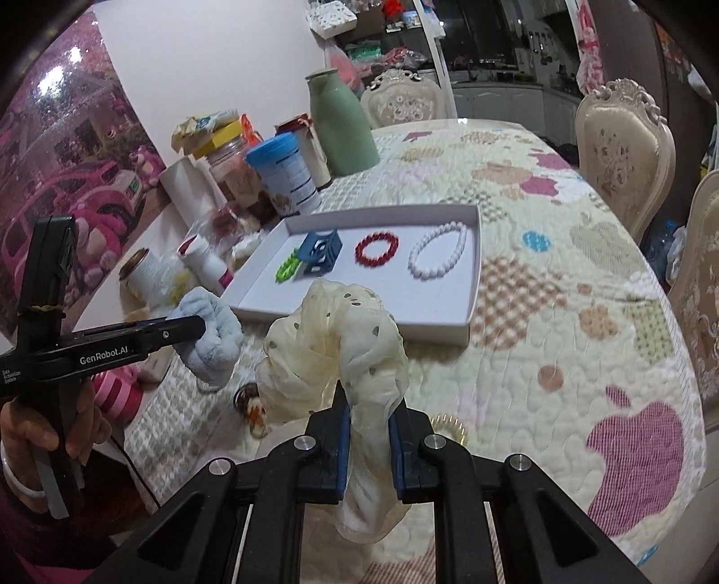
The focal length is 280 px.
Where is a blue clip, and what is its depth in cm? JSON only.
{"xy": [318, 252], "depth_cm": 39.9}
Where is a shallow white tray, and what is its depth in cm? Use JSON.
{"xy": [432, 311], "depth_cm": 28.5}
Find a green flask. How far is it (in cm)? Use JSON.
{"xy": [343, 128], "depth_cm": 53.2}
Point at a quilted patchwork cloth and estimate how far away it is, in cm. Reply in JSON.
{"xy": [575, 373], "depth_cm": 19.2}
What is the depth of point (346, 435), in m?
0.087
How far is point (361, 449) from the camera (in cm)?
9.8
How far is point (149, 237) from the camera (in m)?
0.444
